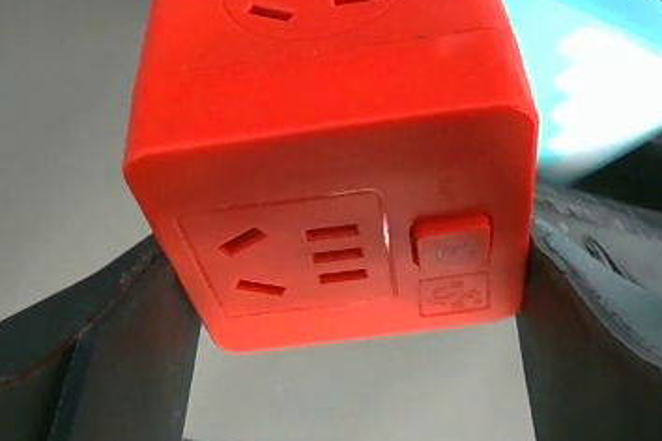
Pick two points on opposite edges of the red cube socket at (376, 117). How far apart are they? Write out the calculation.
Actual span ≈ 5.5 cm
Edge pixels: (128, 153), (530, 96)
Apparent span = √((530 − 128)² + (153 − 96)²) = 406 px
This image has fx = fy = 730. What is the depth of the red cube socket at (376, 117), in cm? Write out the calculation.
Distance = focal length × actual span / apparent span = 730 × 5.5 / 406 = 9.9 cm
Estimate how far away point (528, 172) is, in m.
0.108
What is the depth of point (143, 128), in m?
0.101
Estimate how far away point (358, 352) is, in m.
0.298
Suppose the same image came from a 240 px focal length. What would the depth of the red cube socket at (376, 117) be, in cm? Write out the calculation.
Distance = focal length × actual span / apparent span = 240 × 5.5 / 406 = 3.3 cm
